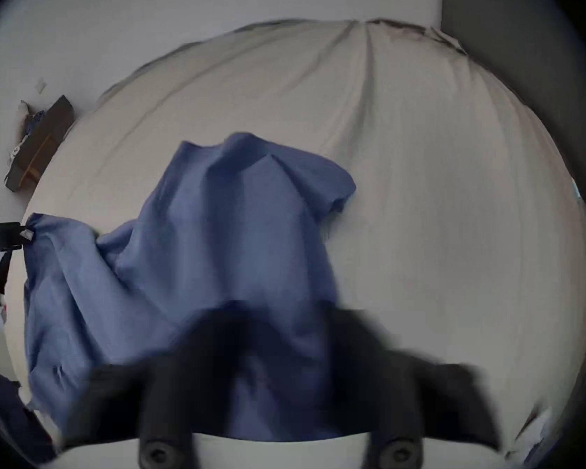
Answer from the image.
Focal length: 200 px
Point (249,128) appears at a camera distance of 7.4 inches.
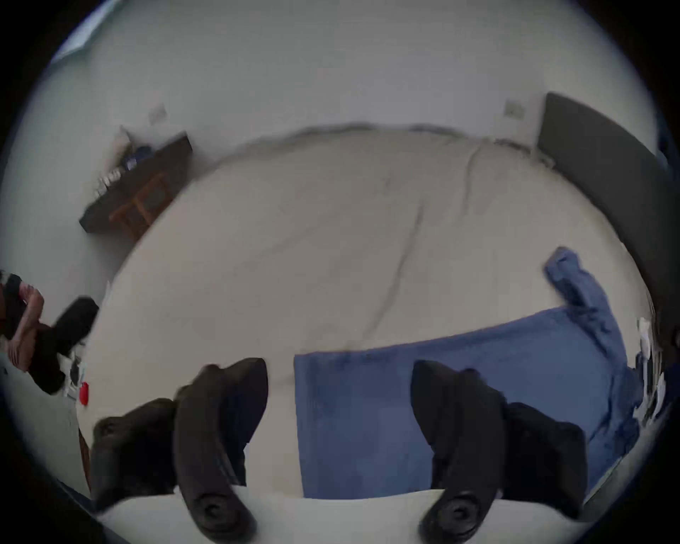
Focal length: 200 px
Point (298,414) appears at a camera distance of 6.6 inches.
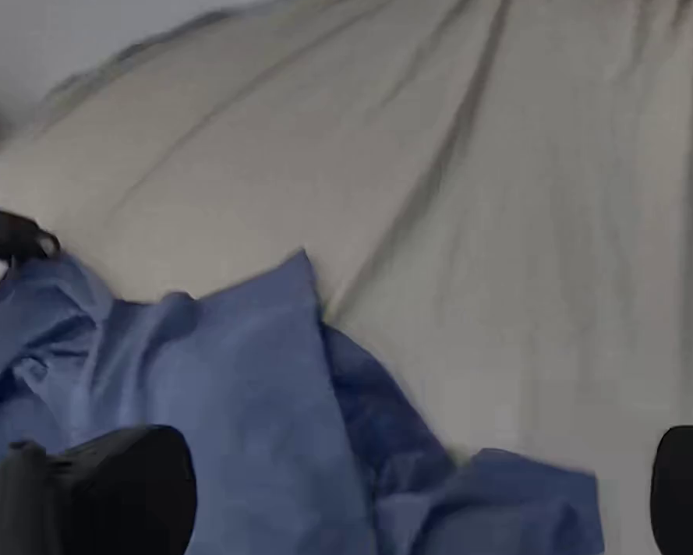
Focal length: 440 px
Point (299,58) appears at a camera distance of 24.0 inches.
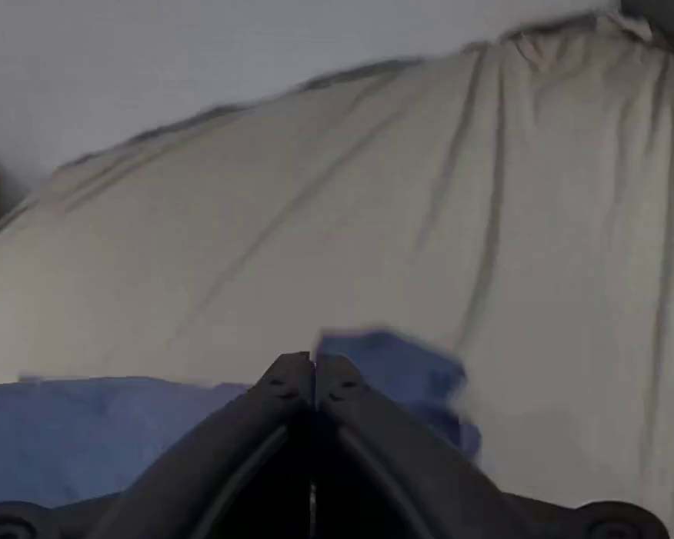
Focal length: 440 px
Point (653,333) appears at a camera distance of 14.5 inches.
